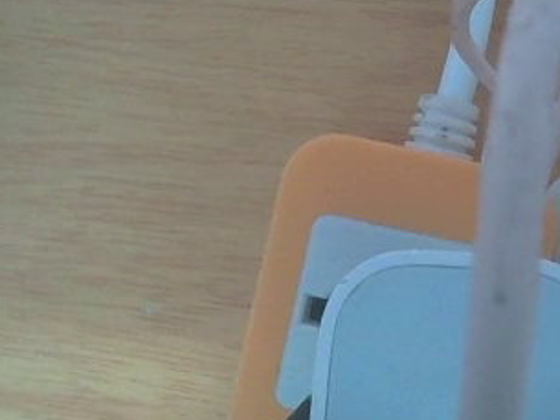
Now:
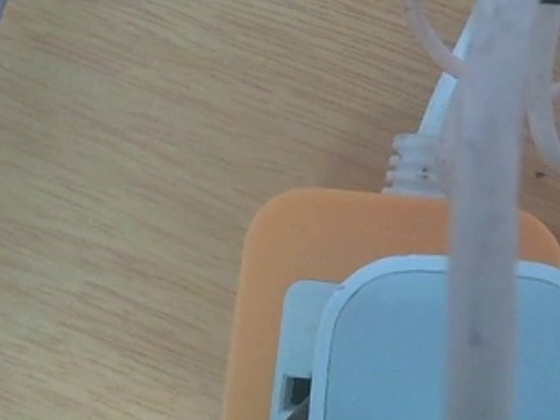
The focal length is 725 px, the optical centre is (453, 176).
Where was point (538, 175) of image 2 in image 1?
out of view
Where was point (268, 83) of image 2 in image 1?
out of view
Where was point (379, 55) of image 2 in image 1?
out of view
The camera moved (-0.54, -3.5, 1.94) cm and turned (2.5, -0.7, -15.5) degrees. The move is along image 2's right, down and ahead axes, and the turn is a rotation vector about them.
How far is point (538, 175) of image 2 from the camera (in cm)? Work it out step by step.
Same point in image 1: out of view, so can't triangulate
Depth by eye ≈ 13.9 cm
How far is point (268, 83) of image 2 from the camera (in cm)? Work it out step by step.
Same point in image 1: out of view, so can't triangulate
Depth by eye ≈ 14.3 cm
